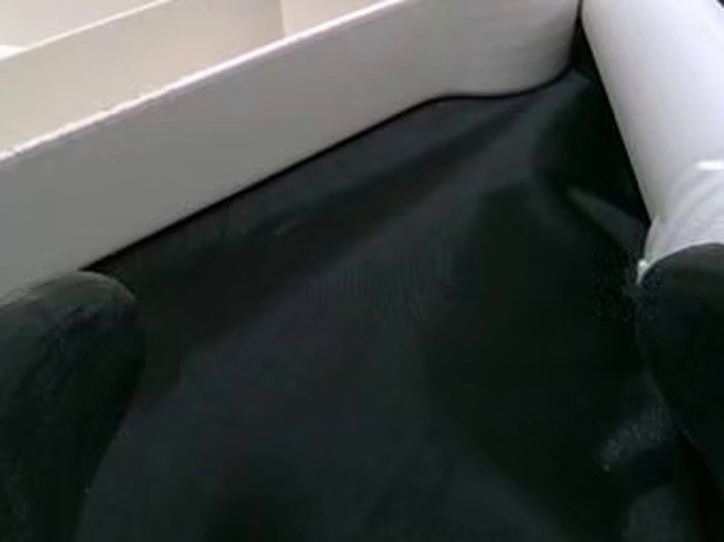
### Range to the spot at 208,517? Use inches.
5.5

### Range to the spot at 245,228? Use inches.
7.7

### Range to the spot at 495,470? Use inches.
5.7

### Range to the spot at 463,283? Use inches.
7.0

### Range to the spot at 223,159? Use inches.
7.3

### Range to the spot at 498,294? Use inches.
6.9

